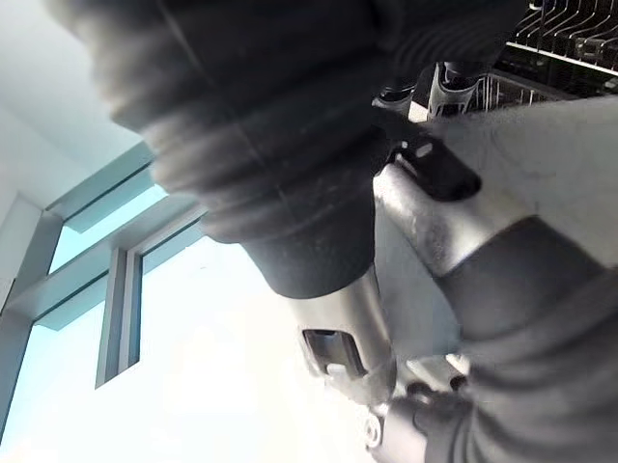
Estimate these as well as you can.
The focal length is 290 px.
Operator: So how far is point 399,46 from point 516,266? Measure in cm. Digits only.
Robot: 5.2
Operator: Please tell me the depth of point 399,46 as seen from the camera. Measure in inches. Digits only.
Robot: 2.5
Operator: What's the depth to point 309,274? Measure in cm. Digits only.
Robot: 7.3
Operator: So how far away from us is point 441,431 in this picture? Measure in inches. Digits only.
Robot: 3.0
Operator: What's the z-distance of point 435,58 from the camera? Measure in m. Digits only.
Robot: 0.077
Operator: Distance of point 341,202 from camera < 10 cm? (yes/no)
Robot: Yes
